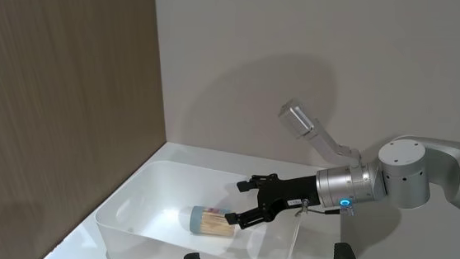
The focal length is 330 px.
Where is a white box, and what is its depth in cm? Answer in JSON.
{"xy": [142, 220], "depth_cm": 60.9}
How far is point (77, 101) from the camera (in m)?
0.57
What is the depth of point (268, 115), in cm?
84.1
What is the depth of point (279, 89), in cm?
80.2
